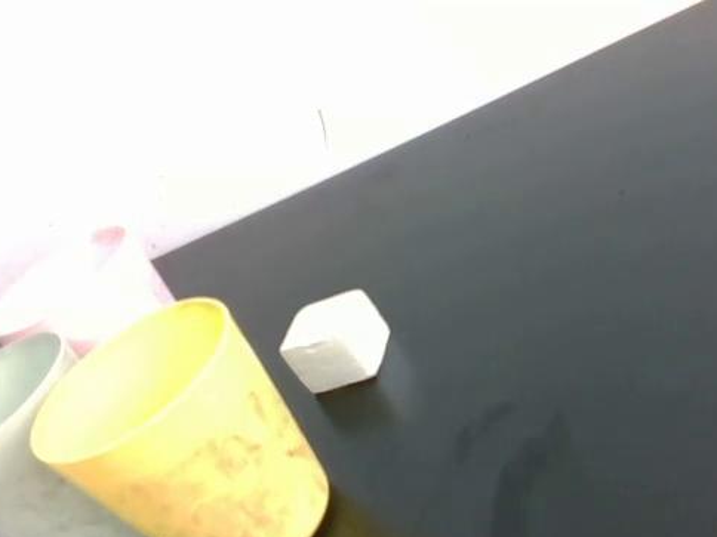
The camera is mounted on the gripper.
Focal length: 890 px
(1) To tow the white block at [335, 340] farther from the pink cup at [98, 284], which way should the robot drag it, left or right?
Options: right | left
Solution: right
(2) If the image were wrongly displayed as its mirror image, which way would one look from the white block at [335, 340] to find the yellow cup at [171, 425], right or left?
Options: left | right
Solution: right
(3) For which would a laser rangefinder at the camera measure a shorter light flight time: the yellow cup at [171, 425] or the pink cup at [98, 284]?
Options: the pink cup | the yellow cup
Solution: the yellow cup
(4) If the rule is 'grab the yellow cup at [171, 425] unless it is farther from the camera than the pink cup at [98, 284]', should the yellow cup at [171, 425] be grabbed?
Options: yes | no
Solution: yes
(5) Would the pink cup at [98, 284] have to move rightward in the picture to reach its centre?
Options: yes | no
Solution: yes
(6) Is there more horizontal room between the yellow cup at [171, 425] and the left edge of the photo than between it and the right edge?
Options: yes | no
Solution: no
